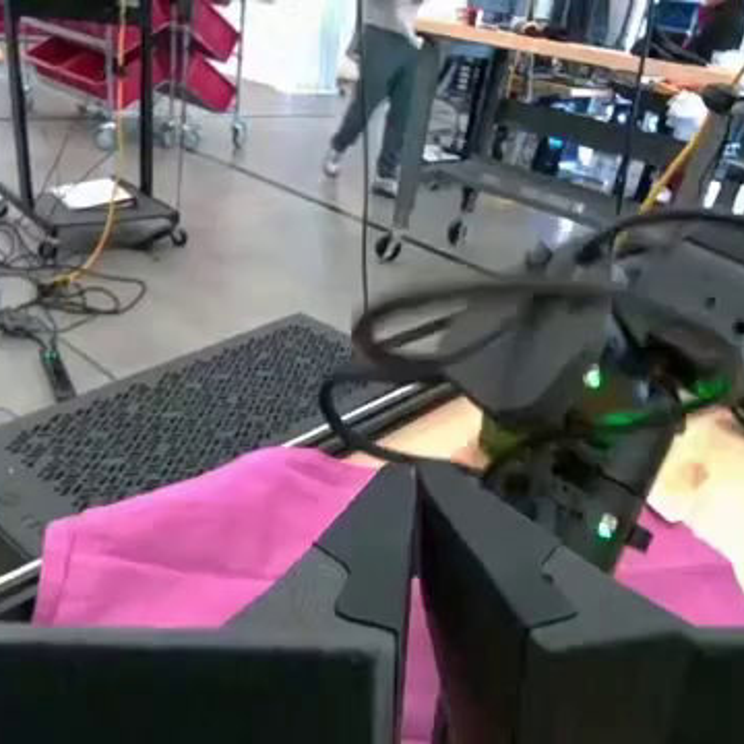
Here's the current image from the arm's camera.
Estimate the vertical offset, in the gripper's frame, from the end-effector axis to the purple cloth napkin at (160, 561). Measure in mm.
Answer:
It's 189 mm down in the gripper's frame.
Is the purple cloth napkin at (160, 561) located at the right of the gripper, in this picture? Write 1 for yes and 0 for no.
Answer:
0
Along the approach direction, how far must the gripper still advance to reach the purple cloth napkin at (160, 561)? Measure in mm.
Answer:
Still 251 mm.
